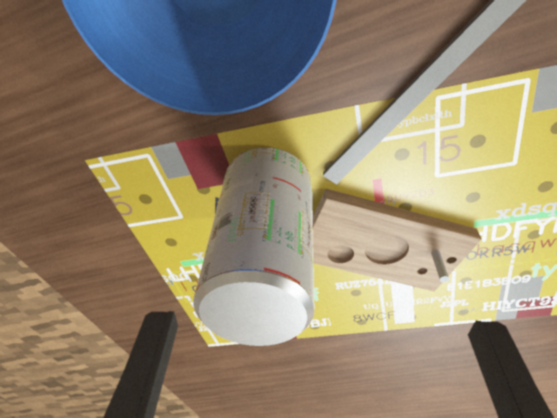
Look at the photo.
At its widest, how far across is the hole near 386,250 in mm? 36 mm
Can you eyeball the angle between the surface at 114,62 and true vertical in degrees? 9 deg
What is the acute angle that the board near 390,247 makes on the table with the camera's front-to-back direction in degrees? 77 deg
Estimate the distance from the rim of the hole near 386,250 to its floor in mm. 4 mm
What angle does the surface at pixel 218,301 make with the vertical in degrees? 90 deg
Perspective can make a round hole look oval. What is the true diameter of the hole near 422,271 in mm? 9 mm
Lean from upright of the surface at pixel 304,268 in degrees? 0 deg
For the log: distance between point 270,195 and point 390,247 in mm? 143 mm
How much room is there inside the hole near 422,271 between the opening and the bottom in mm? 4 mm
